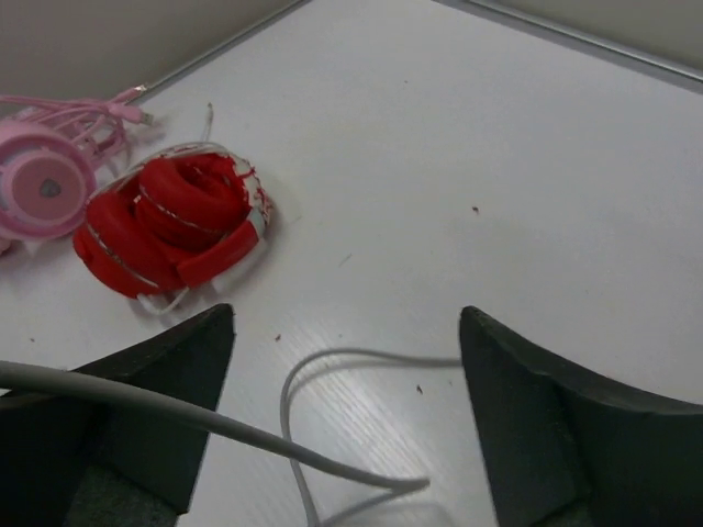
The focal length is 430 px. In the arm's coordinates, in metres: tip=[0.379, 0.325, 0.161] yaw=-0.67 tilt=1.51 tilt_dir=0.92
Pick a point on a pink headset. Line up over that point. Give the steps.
Pink headset: pixel (55, 143)
Going straight down, the gripper lands at: (396, 427)
Error right in the image ≈ -0.282 m
Error up in the image ≈ 0.231 m
Image right, in the arm's axes = (cos(yaw), sin(yaw)) = (cos(-0.67), sin(-0.67)) = (0.784, -0.621)
Image up, in the arm's axes = (-sin(yaw), cos(yaw)) = (0.621, 0.784)
Move = error right × image right + error up × image up = -0.282 × (0.784, -0.621) + 0.231 × (0.621, 0.784) = (-0.078, 0.356) m
Target = tip + move = (0.379, 0.325) + (-0.078, 0.356) = (0.301, 0.681) m
Length of the move = √((-0.078)² + 0.356²) = 0.364 m
Lined up already (within 0.02 m)? 0.364 ≥ 0.02, so no
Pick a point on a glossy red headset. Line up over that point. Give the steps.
Glossy red headset: pixel (189, 211)
Going straight down, the gripper lands at: (396, 427)
Error right in the image ≈ -0.138 m
Error up in the image ≈ 0.140 m
Image right, in the arm's axes = (cos(yaw), sin(yaw)) = (cos(-0.67), sin(-0.67)) = (0.784, -0.621)
Image up, in the arm's axes = (-sin(yaw), cos(yaw)) = (0.621, 0.784)
Move = error right × image right + error up × image up = -0.138 × (0.784, -0.621) + 0.140 × (0.621, 0.784) = (-0.021, 0.195) m
Target = tip + move = (0.379, 0.325) + (-0.021, 0.195) = (0.358, 0.520) m
Length of the move = √((-0.021)² + 0.195²) = 0.196 m
Lined up already (within 0.02 m)? 0.196 ≥ 0.02, so no
